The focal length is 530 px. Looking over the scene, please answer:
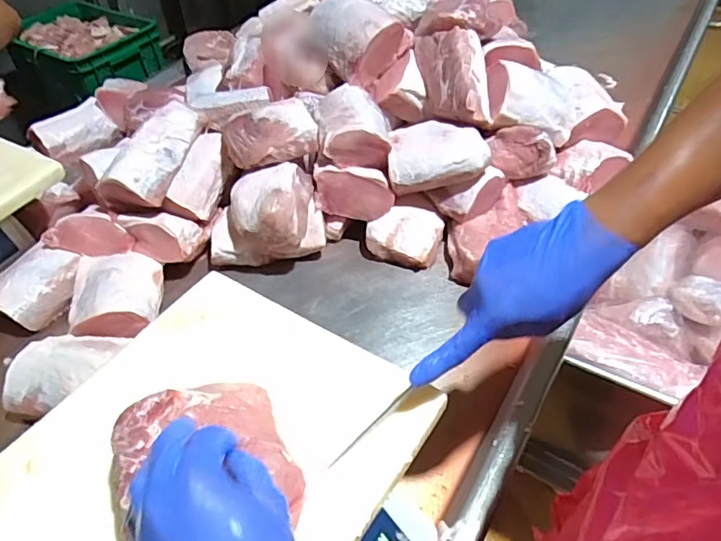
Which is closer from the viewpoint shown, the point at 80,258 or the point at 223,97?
the point at 80,258

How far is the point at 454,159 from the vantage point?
2.588ft

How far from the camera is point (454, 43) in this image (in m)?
0.810

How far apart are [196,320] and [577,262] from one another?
0.385 m

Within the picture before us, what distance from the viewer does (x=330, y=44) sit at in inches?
34.56

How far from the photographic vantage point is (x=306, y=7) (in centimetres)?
118.7

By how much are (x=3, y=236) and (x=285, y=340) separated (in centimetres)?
60.3

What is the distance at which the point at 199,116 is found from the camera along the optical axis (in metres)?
0.897

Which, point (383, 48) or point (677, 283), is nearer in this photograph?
point (383, 48)

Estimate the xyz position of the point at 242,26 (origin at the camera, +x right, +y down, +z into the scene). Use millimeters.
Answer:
(-324, -670, 1453)

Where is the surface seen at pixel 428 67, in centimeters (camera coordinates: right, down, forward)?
(11.0, -32.5, 84.9)

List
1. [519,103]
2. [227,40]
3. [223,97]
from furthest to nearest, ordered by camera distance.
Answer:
1. [227,40]
2. [223,97]
3. [519,103]

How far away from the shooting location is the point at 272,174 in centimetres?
80.7

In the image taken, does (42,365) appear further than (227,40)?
No

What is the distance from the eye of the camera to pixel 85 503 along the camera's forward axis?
17.56 inches

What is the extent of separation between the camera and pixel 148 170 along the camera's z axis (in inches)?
32.04

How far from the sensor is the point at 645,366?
880 mm

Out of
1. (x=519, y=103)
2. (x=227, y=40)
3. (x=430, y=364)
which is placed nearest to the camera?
(x=430, y=364)

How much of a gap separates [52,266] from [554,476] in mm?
1039

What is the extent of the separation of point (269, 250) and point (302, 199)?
9.8cm

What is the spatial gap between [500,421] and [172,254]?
53.8cm

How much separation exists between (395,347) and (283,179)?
300 mm

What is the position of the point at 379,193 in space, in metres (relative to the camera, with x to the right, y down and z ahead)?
(0.029, -0.120, 0.826)
